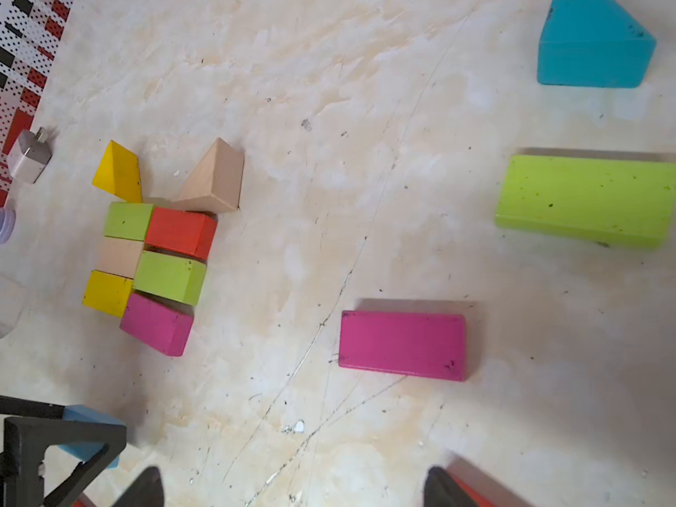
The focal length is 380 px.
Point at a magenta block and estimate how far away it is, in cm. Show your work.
Location: (412, 344)
Edges: (339, 339), (465, 348)
Apparent span = sqrt((465 - 339)^2 + (348 - 339)^2) = 126 px
True span: about 5.9 cm
Distance from the camera = focal length * true span / apparent span = 380 * 5.9 / 126 = 17.8 cm
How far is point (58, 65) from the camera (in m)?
0.505
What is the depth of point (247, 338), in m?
0.249
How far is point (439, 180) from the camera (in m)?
0.206
